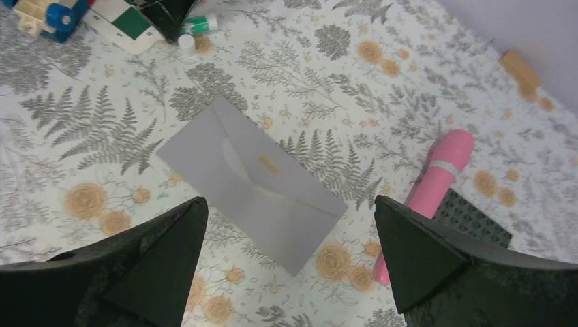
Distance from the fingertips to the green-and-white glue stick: 32.3 cm.
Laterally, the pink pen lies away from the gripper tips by 21.3 cm to the right.
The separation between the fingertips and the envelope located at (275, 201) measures 21.6 cm.
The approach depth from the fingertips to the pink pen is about 18.1 cm.
